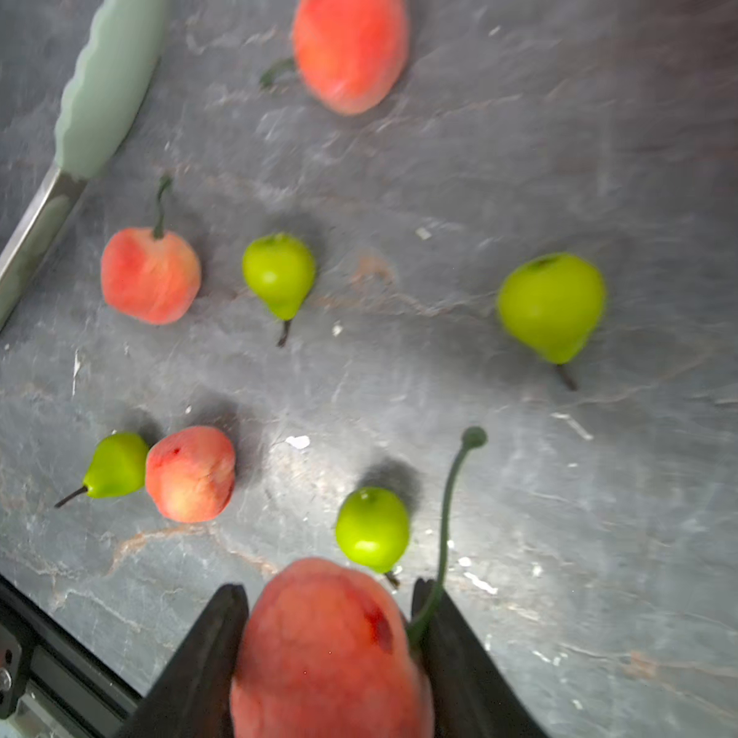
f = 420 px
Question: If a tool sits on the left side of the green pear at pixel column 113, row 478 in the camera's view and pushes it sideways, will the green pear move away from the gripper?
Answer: no

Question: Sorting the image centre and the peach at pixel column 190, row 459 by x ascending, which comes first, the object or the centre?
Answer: the object

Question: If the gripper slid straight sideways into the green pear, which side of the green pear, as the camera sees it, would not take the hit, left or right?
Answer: left

